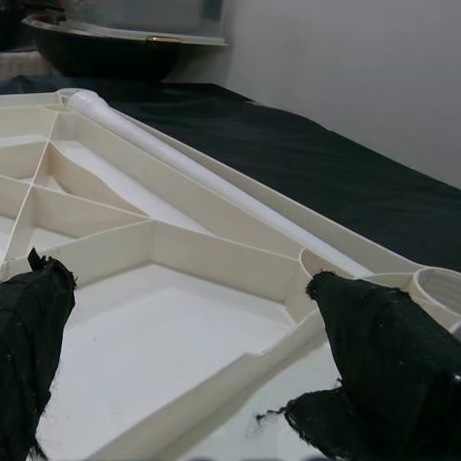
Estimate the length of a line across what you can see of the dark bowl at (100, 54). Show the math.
True span ≈ 28.7 cm
Edge pixels: (33, 39), (171, 70)
Apparent span = √((171 - 33)² + (70 - 39)²) = 141 px
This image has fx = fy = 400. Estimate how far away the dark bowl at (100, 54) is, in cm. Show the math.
Depth = focal length · true span / apparent span = 400 · 28.7 / 141 = 81.4 cm
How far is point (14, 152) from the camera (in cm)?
34.8
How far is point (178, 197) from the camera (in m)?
0.327
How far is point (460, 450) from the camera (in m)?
0.061
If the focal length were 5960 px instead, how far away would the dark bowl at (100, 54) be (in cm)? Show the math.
Depth = focal length · true span / apparent span = 5960 · 28.7 / 141 = 1213.1 cm
